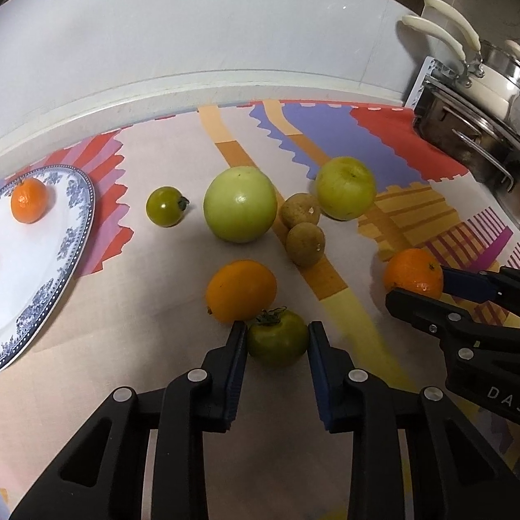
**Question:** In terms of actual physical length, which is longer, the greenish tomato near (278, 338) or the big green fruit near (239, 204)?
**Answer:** The big green fruit

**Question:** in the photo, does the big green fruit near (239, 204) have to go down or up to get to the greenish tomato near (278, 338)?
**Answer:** Down

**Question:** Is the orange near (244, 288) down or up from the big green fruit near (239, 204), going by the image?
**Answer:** Down

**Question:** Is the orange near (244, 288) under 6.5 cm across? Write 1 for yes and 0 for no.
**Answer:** 1

